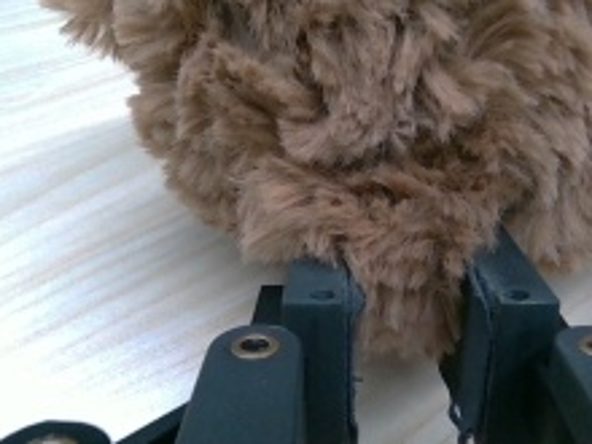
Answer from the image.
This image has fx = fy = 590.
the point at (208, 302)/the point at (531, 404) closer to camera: the point at (531, 404)
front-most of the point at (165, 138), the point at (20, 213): the point at (165, 138)
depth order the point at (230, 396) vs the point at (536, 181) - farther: the point at (536, 181)
